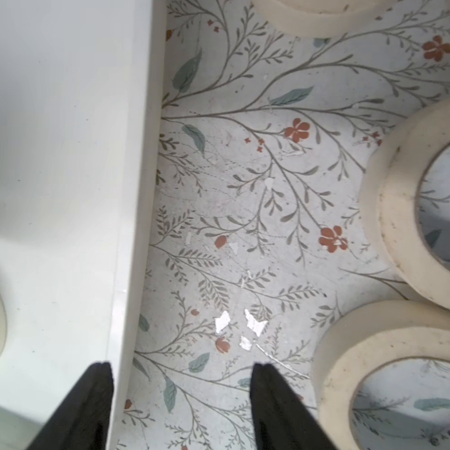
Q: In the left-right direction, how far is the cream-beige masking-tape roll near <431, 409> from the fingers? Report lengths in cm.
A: Roughly 17.3 cm right for the cream-beige masking-tape roll near <431, 409>.
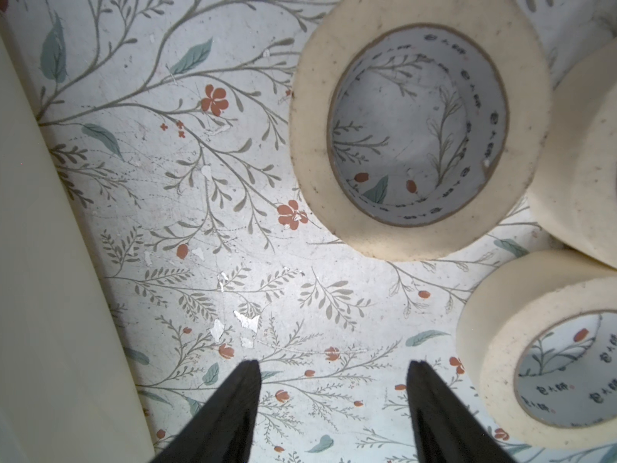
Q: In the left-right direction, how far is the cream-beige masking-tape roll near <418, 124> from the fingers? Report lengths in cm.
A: Roughly 4.6 cm right for the cream-beige masking-tape roll near <418, 124>.
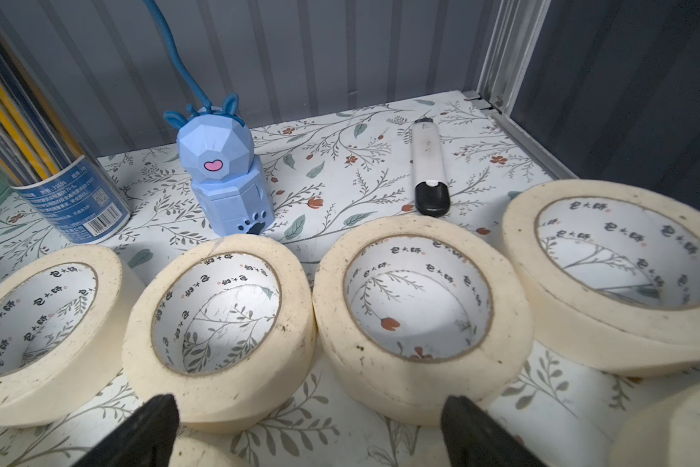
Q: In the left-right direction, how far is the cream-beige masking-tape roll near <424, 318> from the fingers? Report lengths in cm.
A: Roughly 7.4 cm right for the cream-beige masking-tape roll near <424, 318>.
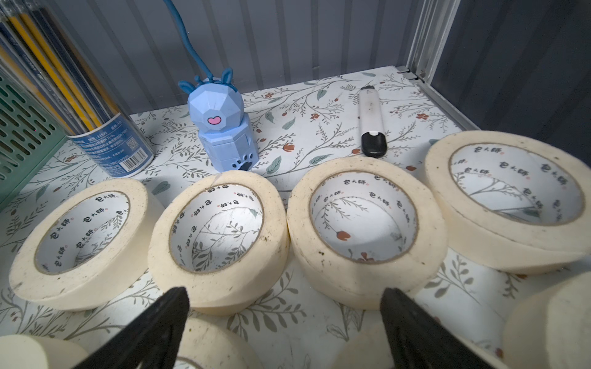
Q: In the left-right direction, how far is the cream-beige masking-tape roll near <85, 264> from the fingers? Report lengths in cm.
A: Roughly 16.6 cm left for the cream-beige masking-tape roll near <85, 264>.
